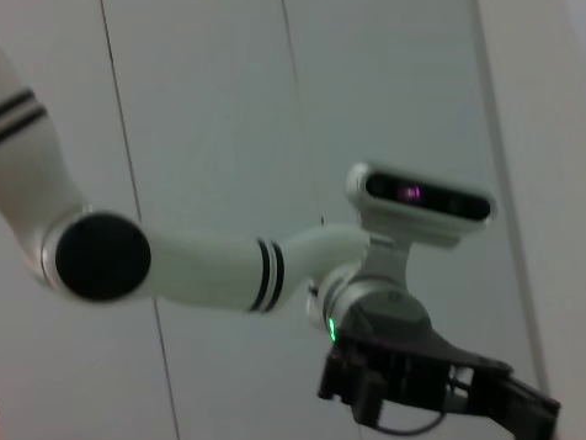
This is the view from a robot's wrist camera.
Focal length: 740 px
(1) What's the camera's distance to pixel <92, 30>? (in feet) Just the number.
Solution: 5.3
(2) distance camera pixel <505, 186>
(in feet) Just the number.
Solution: 4.9
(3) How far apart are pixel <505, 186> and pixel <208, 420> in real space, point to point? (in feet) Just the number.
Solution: 2.6
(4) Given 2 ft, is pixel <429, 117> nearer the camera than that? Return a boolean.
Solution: false
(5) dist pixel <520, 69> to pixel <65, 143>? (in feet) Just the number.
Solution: 3.1
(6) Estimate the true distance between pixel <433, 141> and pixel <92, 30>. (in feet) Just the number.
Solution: 2.5
